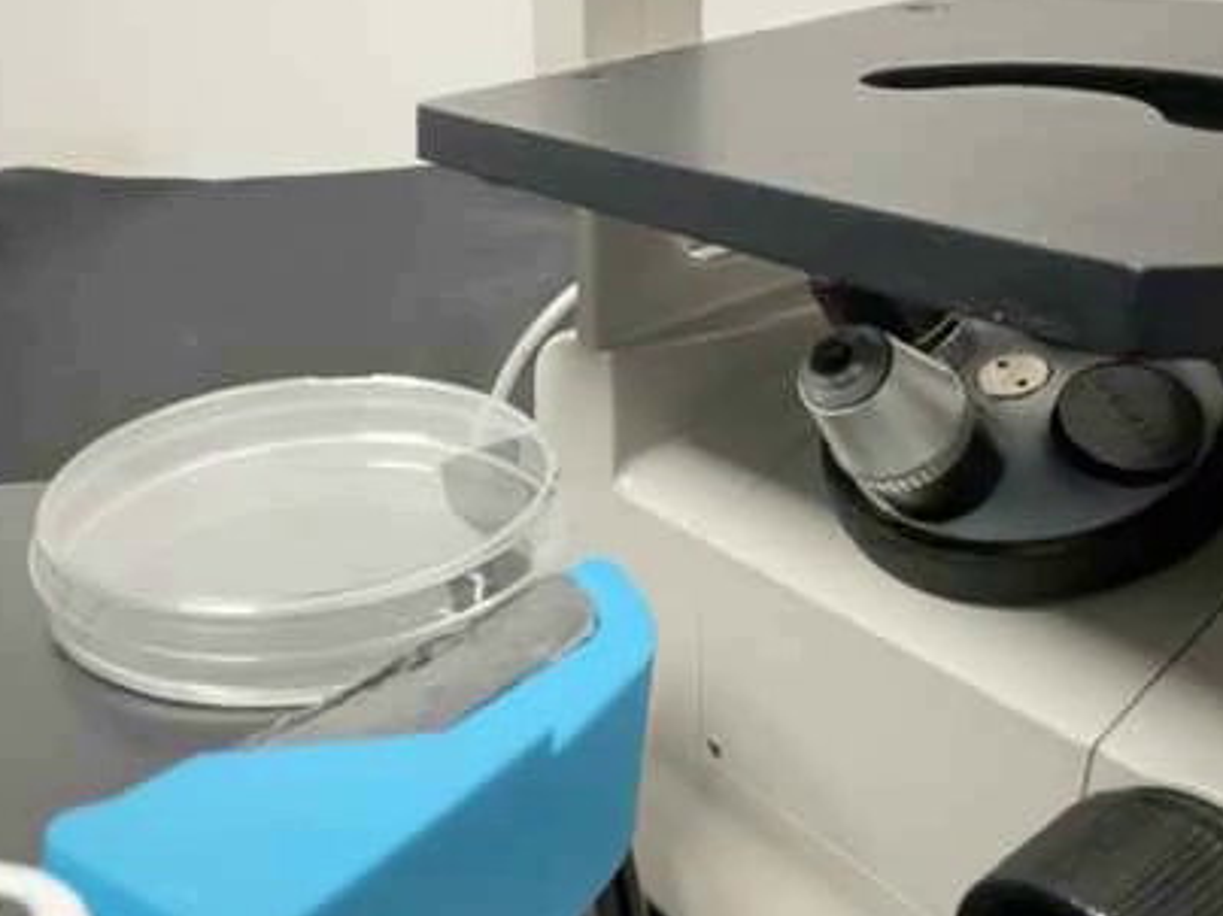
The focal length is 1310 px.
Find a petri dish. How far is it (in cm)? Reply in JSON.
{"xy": [265, 541], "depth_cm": 22.2}
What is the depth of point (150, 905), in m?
0.072
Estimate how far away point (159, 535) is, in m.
0.223
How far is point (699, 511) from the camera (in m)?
0.292
